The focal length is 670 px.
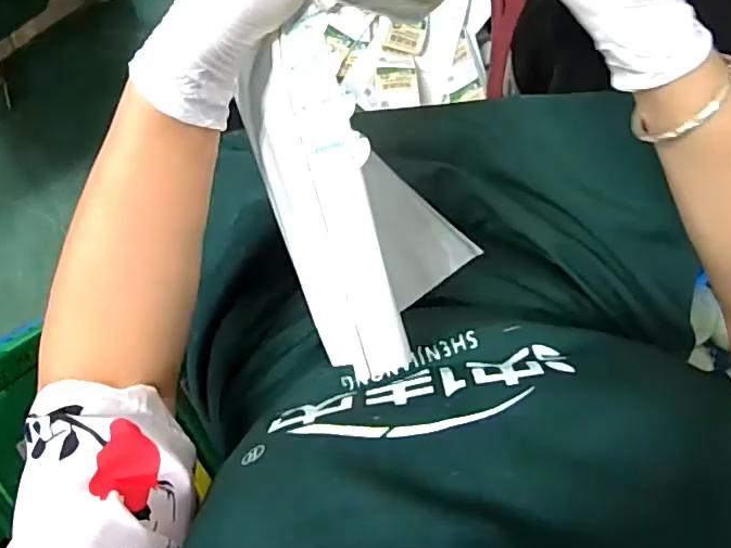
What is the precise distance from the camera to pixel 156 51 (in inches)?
11.25

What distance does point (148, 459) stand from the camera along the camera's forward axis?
0.295 metres

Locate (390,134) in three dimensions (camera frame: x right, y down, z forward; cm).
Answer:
(1.9, -10.7, 50.7)

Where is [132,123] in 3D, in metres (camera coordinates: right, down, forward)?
(-0.110, -0.070, 0.298)

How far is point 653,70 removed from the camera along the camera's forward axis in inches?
10.26

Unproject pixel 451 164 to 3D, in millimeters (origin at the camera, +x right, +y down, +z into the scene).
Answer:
(65, -81, 495)

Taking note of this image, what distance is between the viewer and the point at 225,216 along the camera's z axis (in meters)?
0.523

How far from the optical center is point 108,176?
1.025 feet

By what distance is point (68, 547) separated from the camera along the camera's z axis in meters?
0.224

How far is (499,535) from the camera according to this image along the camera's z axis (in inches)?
8.60

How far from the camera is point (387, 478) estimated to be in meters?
0.250

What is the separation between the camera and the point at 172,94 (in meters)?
0.287
